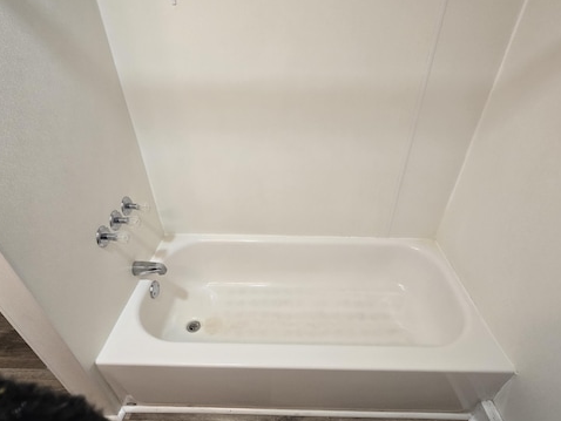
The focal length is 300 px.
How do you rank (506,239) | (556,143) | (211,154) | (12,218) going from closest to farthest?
(12,218) → (556,143) → (506,239) → (211,154)

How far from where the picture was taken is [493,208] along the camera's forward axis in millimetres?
980

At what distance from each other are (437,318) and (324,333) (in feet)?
1.51

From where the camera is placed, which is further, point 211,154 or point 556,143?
point 211,154

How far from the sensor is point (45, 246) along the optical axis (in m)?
0.71

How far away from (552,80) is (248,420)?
1349mm

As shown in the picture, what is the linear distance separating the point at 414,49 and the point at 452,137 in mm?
353

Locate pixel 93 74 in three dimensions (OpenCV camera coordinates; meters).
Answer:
(-0.55, -0.40, 0.92)

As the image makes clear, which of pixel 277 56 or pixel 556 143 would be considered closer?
pixel 556 143

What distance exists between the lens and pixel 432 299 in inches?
49.0

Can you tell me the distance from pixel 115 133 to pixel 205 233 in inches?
22.9

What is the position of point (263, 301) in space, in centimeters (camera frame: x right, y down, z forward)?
(-8, 43, 139)

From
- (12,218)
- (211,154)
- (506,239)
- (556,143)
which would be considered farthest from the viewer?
(211,154)

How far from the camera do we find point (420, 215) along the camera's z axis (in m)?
1.31

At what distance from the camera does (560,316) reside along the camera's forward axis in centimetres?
71

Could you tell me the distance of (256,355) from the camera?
888mm

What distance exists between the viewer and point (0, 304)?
663 millimetres

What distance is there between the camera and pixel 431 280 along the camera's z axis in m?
1.26

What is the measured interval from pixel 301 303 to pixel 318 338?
7.4 inches

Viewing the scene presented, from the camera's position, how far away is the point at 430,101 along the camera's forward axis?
1054 millimetres

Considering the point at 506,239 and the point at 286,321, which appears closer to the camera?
the point at 506,239

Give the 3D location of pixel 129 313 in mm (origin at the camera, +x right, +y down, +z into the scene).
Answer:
(-510, 354, 1026)

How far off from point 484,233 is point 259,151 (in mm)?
855
